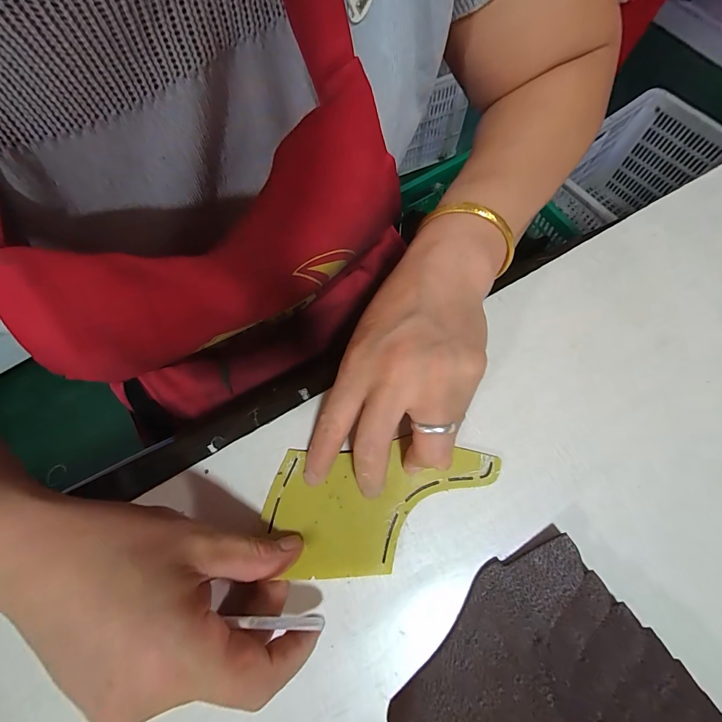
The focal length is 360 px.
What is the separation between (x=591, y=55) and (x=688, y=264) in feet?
0.533

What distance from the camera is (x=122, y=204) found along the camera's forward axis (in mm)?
160

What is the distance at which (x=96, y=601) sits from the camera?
0.135 metres

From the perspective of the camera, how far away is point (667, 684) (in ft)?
0.572

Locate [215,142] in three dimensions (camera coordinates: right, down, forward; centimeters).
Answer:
(-6.5, -9.8, 15.9)

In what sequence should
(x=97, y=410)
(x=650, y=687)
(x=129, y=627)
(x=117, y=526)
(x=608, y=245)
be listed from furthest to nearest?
(x=97, y=410)
(x=608, y=245)
(x=650, y=687)
(x=117, y=526)
(x=129, y=627)

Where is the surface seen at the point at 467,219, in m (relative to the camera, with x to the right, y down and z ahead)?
(0.064, -0.084, 0.213)

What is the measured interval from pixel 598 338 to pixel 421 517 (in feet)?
0.581

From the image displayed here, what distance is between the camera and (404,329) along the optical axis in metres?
0.189

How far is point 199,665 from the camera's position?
0.134m

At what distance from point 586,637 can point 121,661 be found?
0.214 meters

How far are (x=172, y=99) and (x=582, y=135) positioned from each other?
256mm

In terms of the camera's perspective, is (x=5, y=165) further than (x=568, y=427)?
No

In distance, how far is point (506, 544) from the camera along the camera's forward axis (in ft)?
0.691

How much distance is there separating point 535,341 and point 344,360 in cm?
14.7

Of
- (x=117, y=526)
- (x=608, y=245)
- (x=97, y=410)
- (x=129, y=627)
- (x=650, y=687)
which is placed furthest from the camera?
(x=97, y=410)

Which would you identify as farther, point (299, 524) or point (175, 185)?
point (299, 524)

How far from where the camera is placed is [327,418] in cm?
20.6

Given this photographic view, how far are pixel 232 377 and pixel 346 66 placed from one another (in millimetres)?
240

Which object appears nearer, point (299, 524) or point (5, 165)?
point (5, 165)

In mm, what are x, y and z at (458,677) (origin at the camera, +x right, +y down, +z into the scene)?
(51, 168, 188)

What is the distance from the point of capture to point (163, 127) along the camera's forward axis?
14.9cm

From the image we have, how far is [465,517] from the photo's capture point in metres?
0.218
